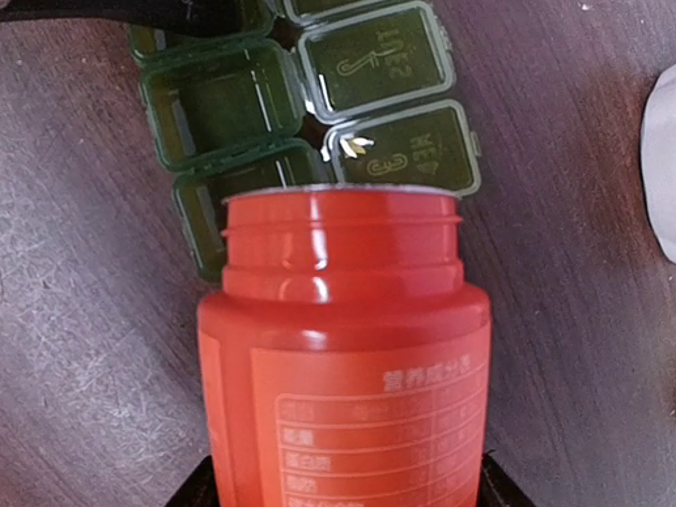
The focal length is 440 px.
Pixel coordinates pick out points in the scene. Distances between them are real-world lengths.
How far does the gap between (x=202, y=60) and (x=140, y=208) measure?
0.154ft

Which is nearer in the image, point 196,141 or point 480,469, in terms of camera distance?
point 480,469

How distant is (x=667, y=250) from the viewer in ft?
0.633

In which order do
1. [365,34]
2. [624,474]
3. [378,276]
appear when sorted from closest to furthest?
1. [378,276]
2. [365,34]
3. [624,474]

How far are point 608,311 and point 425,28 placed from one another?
166 millimetres

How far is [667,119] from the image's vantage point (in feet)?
0.536

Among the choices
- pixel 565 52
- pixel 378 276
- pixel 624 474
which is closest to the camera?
pixel 378 276

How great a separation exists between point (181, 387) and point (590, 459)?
22.1cm

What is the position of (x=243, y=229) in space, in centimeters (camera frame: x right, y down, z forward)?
(-1.5, -0.4, 6.9)

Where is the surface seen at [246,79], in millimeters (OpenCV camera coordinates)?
(-26, -49, 116)

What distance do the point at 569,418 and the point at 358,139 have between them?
0.583ft

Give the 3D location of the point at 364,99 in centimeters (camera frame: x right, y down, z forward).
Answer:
(0.7, -4.1, 11.5)

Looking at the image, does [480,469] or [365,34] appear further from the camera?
[365,34]

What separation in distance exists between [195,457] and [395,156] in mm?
119

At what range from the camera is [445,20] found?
5.77 inches

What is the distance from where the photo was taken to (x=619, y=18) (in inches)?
6.95

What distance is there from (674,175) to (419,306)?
0.583 feet

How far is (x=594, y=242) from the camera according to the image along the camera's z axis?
18.3 centimetres

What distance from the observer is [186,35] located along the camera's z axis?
0.342 feet

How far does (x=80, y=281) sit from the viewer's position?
12.0cm

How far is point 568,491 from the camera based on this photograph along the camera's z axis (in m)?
0.205

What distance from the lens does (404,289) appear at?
0.211ft

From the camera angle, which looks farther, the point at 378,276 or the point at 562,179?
the point at 562,179
